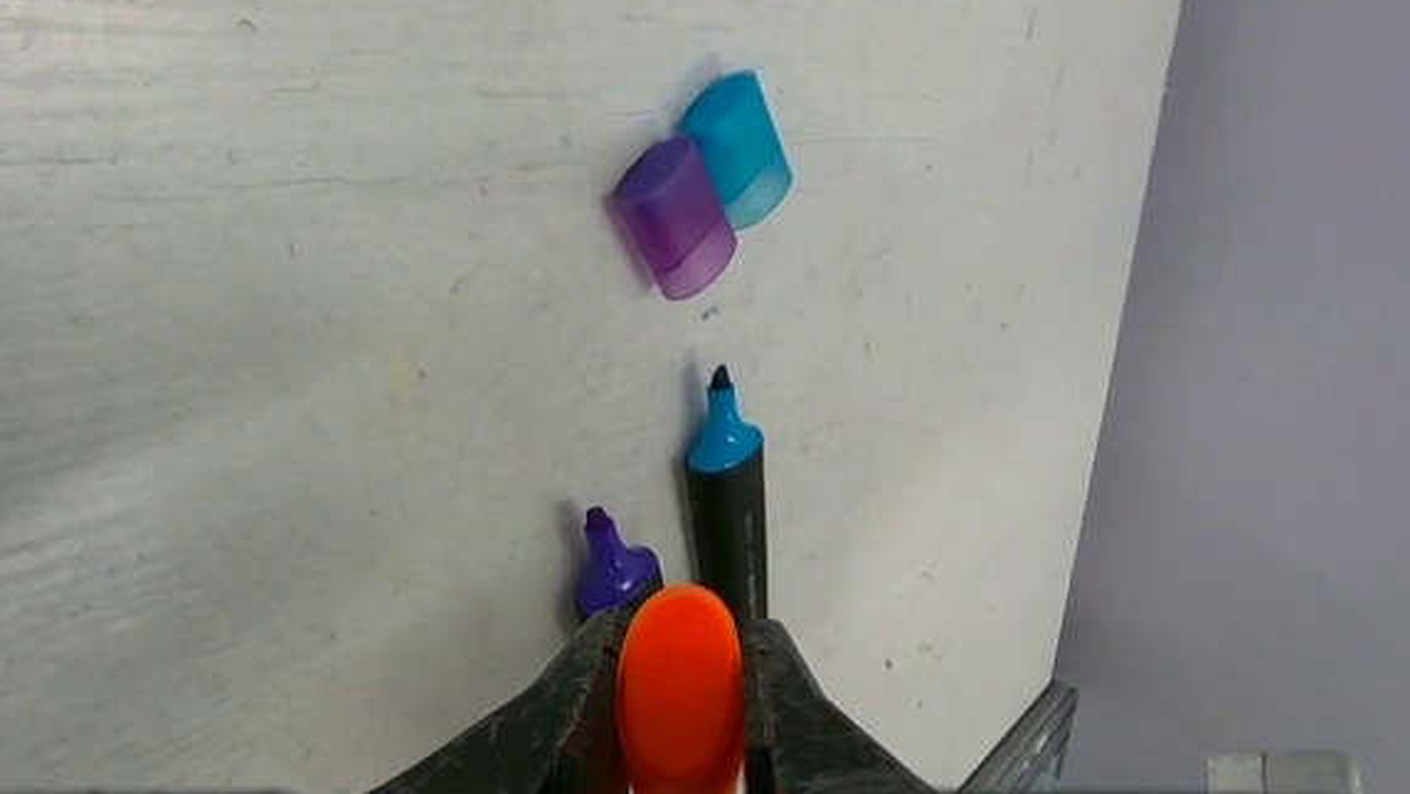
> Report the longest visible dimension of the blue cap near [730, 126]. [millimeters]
33 mm.
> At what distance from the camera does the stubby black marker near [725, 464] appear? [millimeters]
277 mm.
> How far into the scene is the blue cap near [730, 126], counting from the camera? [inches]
9 in.
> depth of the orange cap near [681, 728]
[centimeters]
11 cm.
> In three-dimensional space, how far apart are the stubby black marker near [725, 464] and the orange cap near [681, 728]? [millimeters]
172 mm.
